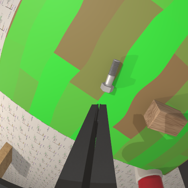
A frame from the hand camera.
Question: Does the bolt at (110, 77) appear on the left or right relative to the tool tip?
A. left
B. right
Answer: B

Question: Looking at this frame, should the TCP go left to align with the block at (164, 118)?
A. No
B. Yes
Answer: A

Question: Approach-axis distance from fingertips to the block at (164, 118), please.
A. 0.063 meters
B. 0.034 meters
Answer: A

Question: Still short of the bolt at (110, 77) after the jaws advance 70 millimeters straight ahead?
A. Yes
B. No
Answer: A

